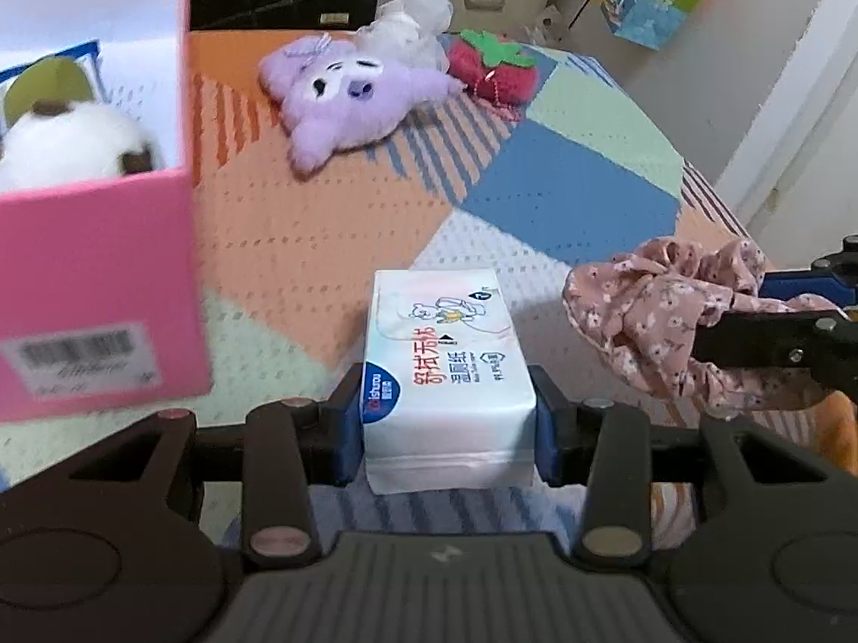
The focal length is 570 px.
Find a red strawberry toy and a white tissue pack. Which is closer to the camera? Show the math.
Red strawberry toy: pixel (493, 69), depth: about 36.8 cm
White tissue pack: pixel (446, 365), depth: about 13.8 cm
Compare the depths: 13.8 < 36.8
Closer to the camera: white tissue pack
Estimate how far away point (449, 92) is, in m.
0.316
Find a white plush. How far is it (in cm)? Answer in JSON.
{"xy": [71, 149], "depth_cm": 16.9}
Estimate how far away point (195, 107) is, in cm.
31.3
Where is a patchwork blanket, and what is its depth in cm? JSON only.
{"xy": [556, 201], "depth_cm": 33.0}
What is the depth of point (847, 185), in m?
0.888
